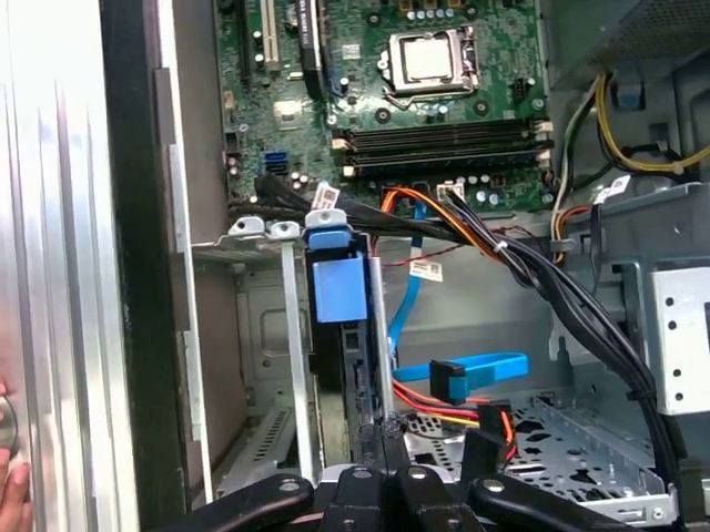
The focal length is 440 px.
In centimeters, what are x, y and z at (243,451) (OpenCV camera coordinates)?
(-6.2, 10.1, 24.6)

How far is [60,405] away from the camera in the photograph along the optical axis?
342 millimetres

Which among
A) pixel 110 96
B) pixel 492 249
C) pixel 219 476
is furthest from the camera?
pixel 492 249

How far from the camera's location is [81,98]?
346 millimetres

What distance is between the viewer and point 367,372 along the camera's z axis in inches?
7.63

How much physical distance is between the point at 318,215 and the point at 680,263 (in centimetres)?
17.5

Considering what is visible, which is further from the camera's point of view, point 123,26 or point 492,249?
point 492,249

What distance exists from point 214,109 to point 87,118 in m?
0.118

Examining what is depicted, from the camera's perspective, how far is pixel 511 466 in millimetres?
239

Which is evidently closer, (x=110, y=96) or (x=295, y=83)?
(x=110, y=96)

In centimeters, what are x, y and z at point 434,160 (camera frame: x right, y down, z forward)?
(5.5, -7.6, 29.8)

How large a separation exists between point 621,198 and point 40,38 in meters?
0.440

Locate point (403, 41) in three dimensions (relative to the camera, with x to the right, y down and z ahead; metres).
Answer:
(0.037, -0.172, 0.326)

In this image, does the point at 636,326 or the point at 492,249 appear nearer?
the point at 492,249

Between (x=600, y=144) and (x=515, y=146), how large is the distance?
0.058 metres

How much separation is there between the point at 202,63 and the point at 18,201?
19.1 cm

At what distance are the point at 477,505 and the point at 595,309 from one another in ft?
0.555

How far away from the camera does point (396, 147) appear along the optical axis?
322 millimetres

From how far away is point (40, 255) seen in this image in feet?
1.127

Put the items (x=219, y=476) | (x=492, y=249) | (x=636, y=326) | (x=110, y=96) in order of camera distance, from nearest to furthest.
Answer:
(x=110, y=96) → (x=219, y=476) → (x=492, y=249) → (x=636, y=326)

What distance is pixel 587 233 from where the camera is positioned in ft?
0.931

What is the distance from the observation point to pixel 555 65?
1.079ft

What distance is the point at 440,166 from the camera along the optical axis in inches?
12.33
